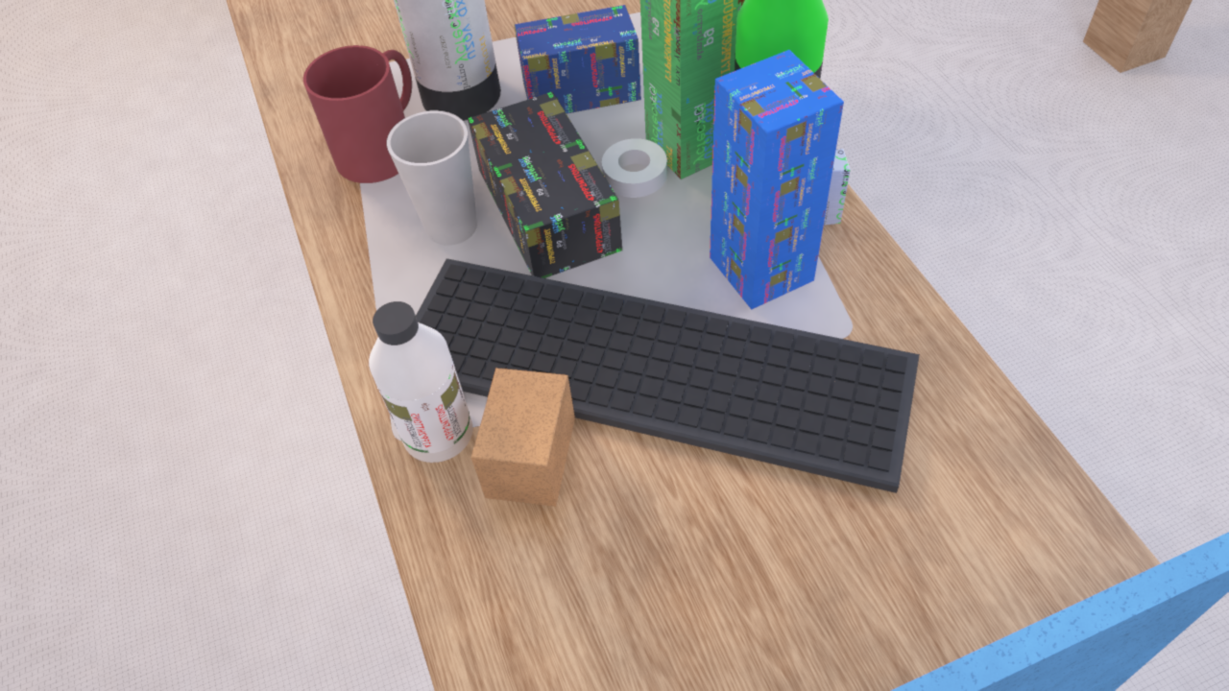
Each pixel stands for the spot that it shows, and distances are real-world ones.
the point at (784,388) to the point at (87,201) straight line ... 1956 mm
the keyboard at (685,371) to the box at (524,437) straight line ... 160 mm
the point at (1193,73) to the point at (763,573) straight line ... 2100 mm
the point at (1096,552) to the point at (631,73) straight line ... 629 mm
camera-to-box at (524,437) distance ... 728 mm
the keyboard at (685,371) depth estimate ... 814 mm
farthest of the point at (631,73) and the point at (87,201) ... the point at (87,201)
